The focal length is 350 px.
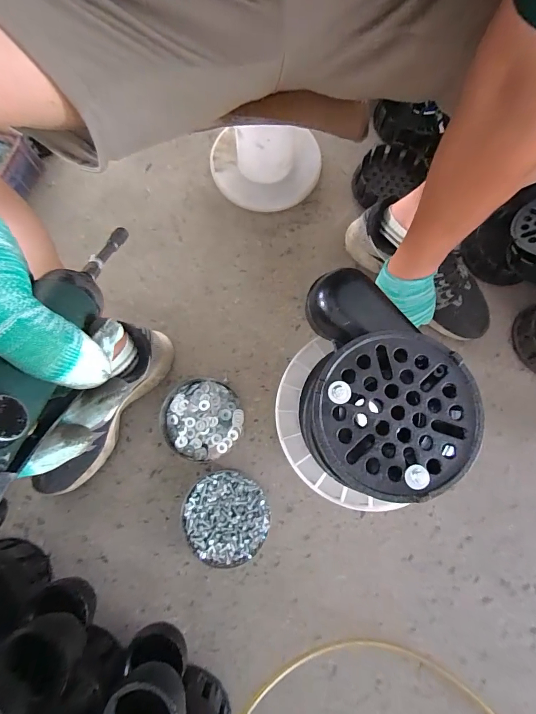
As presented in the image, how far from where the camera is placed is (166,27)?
0.992 ft

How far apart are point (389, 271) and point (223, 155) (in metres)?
0.42

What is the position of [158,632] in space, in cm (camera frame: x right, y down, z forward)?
(-13.7, 34.6, 43.9)

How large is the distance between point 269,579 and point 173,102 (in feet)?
2.12

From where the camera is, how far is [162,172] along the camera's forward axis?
690 mm

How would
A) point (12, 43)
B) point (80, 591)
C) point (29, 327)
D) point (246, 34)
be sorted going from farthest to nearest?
point (80, 591)
point (246, 34)
point (12, 43)
point (29, 327)

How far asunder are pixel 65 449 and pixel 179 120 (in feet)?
1.33

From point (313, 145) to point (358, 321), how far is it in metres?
0.51

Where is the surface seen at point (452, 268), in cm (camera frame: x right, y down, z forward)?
(29.9, -14.3, 56.7)

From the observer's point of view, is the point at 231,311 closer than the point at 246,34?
No

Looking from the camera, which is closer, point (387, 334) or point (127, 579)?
point (387, 334)

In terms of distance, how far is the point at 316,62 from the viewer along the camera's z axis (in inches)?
14.25

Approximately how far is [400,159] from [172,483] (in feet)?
2.38

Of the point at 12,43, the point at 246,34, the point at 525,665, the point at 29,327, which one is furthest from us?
the point at 525,665

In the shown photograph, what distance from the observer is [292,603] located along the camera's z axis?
532 mm

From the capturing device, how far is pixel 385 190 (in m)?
0.68

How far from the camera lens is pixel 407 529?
1.794 feet

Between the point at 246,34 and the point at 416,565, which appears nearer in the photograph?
the point at 246,34

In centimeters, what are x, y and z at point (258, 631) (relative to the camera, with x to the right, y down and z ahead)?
(-1.4, 40.6, 51.7)

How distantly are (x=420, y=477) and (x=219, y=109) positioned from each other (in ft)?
1.48

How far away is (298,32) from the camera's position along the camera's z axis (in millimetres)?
323

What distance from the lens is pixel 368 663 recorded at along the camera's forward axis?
505 millimetres

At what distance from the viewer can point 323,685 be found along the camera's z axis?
499 mm
